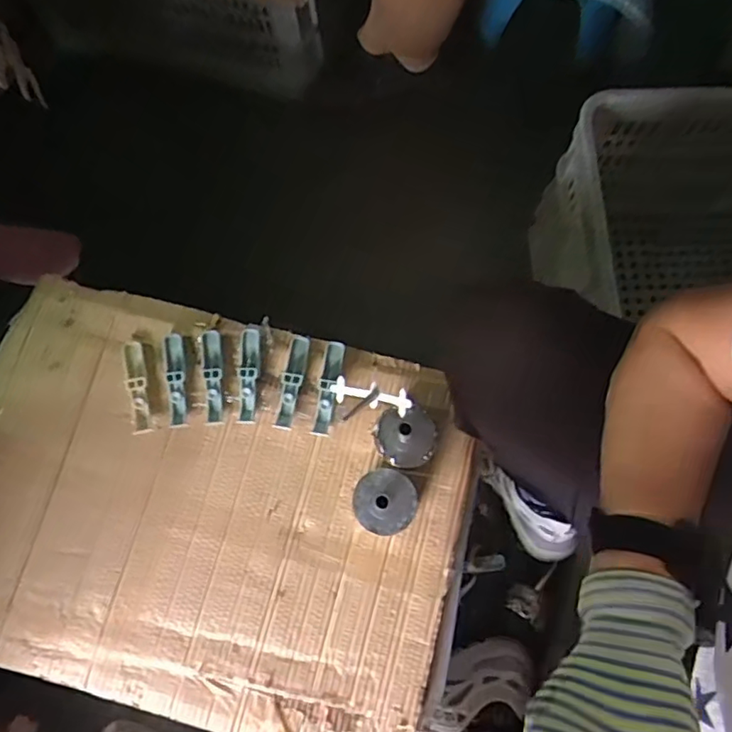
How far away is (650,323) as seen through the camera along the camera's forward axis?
399mm

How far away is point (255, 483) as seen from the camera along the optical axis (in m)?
0.603

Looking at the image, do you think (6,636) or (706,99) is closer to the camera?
(6,636)

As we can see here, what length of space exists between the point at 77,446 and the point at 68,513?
0.227 ft

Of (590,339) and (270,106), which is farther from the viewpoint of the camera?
(270,106)

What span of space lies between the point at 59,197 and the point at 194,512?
2.134 feet

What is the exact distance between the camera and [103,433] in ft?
2.015

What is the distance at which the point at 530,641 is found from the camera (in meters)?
0.829

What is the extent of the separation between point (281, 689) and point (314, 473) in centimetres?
20.9

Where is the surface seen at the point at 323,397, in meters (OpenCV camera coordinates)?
(-0.046, 0.033, 0.610)

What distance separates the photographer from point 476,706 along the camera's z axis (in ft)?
2.384

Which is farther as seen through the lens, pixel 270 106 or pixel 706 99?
pixel 270 106

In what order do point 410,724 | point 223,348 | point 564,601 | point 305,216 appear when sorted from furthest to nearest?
point 305,216
point 564,601
point 223,348
point 410,724

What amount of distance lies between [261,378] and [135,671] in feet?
1.039

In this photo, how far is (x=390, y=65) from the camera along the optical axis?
121.2 centimetres

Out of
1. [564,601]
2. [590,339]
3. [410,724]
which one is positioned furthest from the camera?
[564,601]

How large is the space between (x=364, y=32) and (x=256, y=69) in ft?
0.864

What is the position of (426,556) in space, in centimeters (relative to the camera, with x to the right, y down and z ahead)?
(6.1, 19.4, 58.1)

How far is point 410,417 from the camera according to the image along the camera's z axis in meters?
0.568

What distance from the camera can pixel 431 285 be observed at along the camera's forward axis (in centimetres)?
104.4

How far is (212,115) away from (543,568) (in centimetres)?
124.5

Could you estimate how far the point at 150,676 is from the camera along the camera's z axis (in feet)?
1.853

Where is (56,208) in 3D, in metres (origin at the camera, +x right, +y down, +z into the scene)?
(-0.524, -0.267, 0.967)
